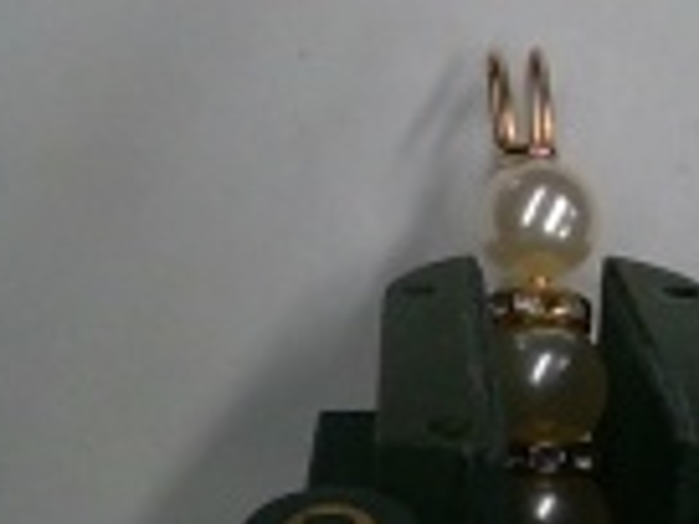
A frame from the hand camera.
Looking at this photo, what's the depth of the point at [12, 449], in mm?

114 mm

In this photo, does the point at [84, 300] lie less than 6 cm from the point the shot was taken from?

no

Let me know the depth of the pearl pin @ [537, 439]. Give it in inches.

3.5 in

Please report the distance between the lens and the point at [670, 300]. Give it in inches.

3.5 in

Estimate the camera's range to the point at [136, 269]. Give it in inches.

4.7 in

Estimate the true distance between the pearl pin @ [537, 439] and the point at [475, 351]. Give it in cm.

1.0 cm

